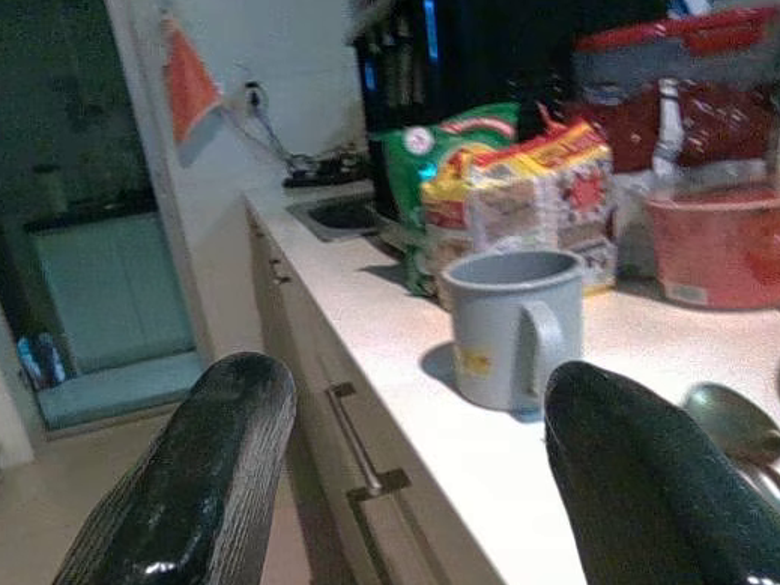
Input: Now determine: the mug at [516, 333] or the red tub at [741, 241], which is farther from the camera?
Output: red tub
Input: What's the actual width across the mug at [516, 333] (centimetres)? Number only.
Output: 7.5
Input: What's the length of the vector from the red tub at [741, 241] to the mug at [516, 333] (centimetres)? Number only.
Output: 21.1
